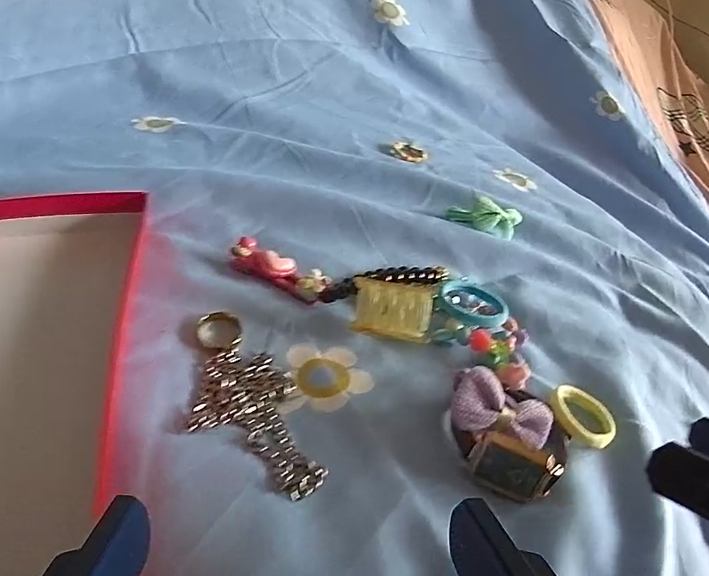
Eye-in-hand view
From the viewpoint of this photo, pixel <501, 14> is 63 cm away.
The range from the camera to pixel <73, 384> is 19 cm.
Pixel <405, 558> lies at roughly 15 cm from the camera.
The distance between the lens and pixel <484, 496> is 19 cm.
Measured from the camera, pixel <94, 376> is 20 cm away.
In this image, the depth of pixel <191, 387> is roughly 21 cm.
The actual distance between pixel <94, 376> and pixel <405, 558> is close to 16 cm.
